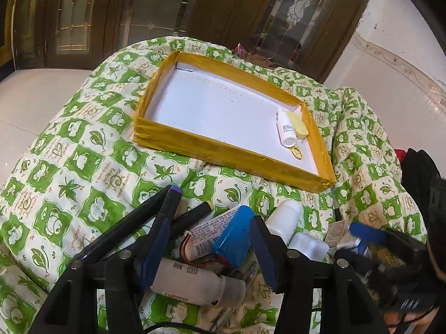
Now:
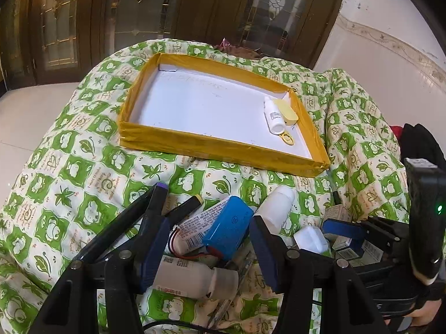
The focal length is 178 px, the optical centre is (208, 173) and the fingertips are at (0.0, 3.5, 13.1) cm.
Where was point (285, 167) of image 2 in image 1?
[293, 180]
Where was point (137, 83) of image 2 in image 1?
[155, 78]
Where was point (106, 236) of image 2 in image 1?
[112, 236]
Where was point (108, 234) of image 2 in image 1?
[114, 234]
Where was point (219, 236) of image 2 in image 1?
[228, 244]
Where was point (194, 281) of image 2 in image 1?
[200, 288]
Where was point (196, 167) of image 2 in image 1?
[208, 172]
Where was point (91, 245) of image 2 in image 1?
[95, 245]
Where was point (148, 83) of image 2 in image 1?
[165, 80]
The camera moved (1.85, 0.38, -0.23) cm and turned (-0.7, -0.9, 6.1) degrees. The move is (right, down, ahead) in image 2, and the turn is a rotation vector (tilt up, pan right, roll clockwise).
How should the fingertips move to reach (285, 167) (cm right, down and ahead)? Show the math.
Match in image 1: (293, 180)
Lens distortion: too large to triangulate
Depth ≈ 23.6 cm
Right of the camera ≈ 10.8 cm
Down from the camera ≈ -1.0 cm
From the fingertips = (right, down, depth) − fingertips = (10.8, -1.0, 23.6) − (0.0, 3.5, 13.1) = (10.8, -4.5, 10.5) cm
If I closed now, would that point be between the fingertips? no
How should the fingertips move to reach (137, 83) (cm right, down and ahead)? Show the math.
Match in image 1: (155, 78)
Lens distortion: too large to triangulate
Depth ≈ 22.2 cm
Right of the camera ≈ -10.5 cm
Down from the camera ≈ -13.3 cm
From the fingertips = (right, down, depth) − fingertips = (-10.5, -13.3, 22.2) − (0.0, 3.5, 13.1) = (-10.5, -16.8, 9.1) cm
If I closed now, would that point be between the fingertips? no
